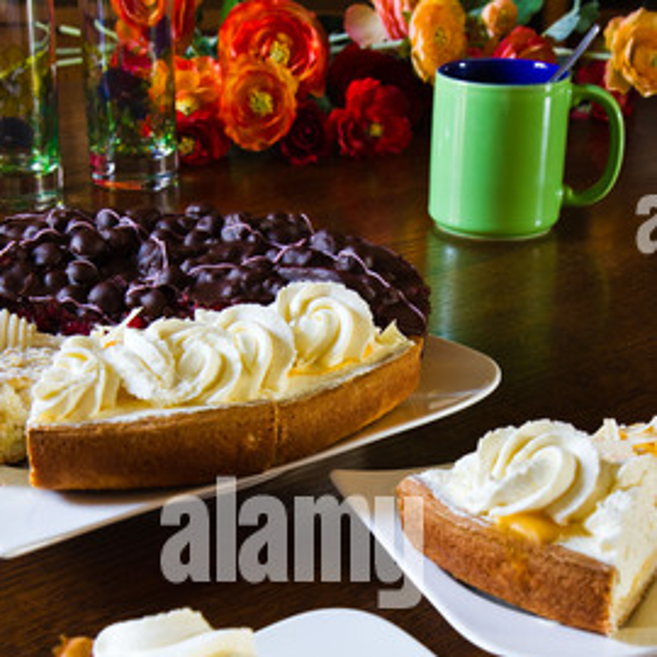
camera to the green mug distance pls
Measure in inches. 41.8
